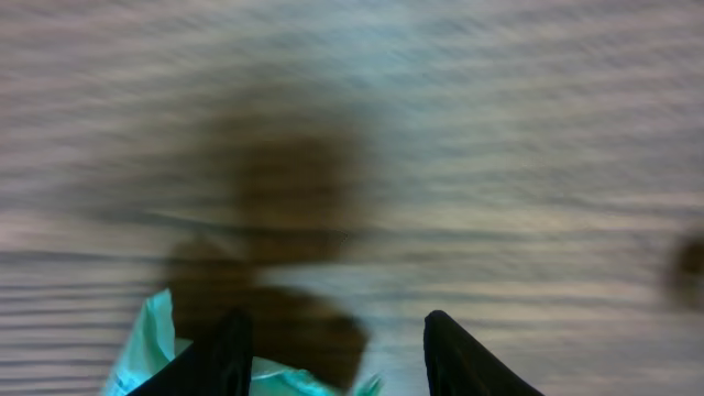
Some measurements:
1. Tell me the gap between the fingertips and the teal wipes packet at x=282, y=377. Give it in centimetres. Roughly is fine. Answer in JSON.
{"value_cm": 4}
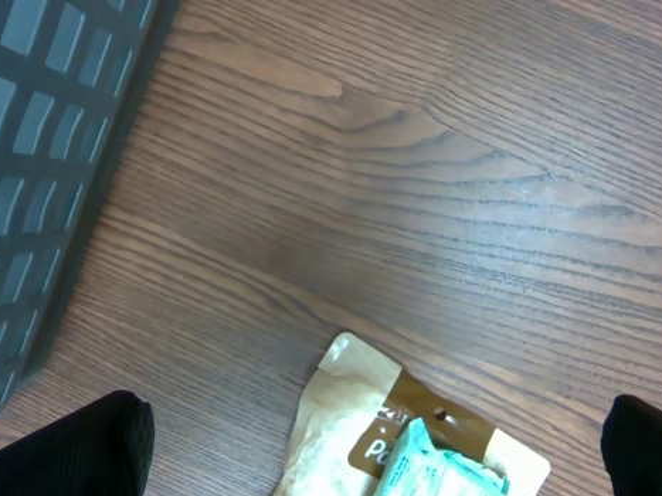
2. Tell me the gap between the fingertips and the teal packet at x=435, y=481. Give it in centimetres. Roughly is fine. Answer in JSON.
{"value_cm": 18}
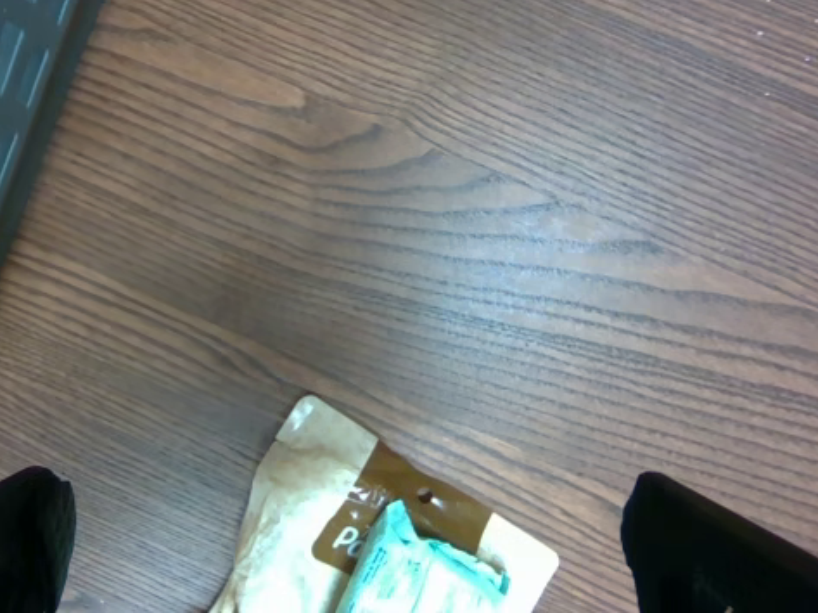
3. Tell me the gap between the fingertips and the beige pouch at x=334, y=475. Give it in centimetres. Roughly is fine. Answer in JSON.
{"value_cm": 18}
